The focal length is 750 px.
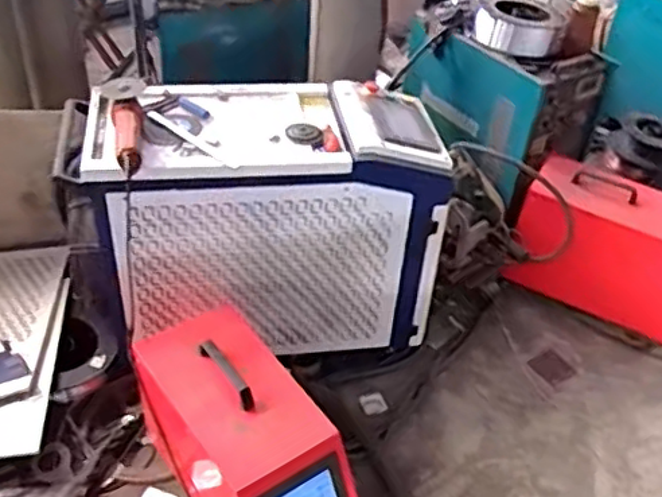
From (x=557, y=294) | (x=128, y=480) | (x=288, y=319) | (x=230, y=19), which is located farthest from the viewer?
(x=230, y=19)

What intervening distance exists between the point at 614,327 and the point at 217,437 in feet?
4.483

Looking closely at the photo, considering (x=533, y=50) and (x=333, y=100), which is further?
(x=533, y=50)

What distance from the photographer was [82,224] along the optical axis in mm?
1800

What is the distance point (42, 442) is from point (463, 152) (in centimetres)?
145.3

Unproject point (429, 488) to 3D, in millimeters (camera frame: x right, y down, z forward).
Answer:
(244, 591, 1824)

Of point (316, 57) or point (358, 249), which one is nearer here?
point (358, 249)

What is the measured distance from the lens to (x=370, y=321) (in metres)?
2.030

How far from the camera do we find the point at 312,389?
208.2 cm

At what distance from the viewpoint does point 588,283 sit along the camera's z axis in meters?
2.273

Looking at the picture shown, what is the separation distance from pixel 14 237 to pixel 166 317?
0.610m

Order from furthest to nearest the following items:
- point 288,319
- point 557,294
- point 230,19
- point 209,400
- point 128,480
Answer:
1. point 230,19
2. point 557,294
3. point 288,319
4. point 128,480
5. point 209,400

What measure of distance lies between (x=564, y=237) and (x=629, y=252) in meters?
0.185

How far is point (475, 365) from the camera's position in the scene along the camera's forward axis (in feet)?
7.090

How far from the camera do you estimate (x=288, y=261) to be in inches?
73.17

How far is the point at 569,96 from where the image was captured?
2.368 meters

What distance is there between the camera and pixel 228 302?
1.900 metres

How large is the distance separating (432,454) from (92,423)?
87.0cm

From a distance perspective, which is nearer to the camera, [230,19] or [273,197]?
[273,197]

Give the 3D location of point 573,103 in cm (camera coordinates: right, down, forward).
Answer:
(77.0, -46.0, 239.1)

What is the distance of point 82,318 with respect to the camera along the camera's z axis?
1963 millimetres

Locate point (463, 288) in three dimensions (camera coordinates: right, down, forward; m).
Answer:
(0.414, 0.127, 2.335)

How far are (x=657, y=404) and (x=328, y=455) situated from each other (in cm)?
108.1
